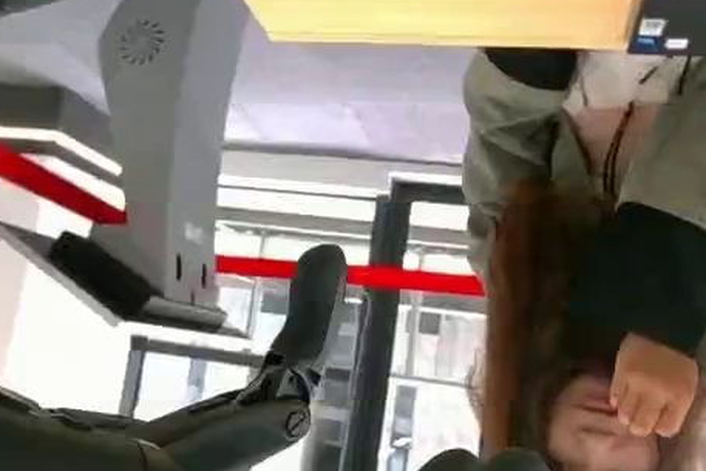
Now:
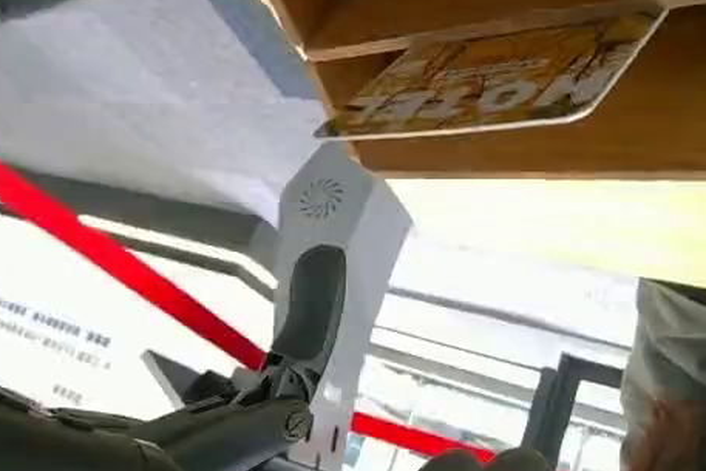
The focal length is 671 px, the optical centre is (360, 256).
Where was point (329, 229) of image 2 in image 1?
[158, 72]
